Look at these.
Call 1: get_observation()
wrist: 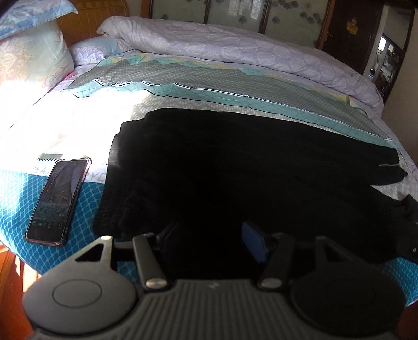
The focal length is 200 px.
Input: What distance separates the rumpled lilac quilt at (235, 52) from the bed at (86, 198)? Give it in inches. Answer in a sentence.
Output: From the rumpled lilac quilt at (235, 52) to the bed at (86, 198) it is 38.5 inches.
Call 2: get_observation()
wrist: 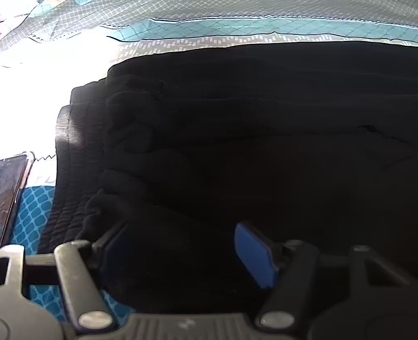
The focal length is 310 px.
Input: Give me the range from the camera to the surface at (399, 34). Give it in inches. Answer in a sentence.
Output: The depth of the surface at (399, 34) is 18.3 inches.
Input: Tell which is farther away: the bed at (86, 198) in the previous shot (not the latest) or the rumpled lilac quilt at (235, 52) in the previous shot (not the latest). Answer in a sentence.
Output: Between the bed at (86, 198) in the previous shot (not the latest) and the rumpled lilac quilt at (235, 52) in the previous shot (not the latest), the greater distance from the camera belongs to the rumpled lilac quilt.
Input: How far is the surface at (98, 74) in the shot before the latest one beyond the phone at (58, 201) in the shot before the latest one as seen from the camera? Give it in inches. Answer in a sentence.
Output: From the camera, the surface at (98, 74) in the shot before the latest one is more distant than the phone at (58, 201) in the shot before the latest one by 12.8 inches.
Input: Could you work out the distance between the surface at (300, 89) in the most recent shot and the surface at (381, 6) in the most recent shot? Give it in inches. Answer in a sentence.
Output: A string stretched from the surface at (300, 89) in the most recent shot to the surface at (381, 6) in the most recent shot would measure 19.2 inches.
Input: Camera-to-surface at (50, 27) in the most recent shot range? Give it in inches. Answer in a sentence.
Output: Seen from the camera, the surface at (50, 27) in the most recent shot lies at a depth of 22.0 inches.
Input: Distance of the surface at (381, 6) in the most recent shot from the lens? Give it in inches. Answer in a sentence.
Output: The surface at (381, 6) in the most recent shot has a depth from the camera of 22.2 inches.
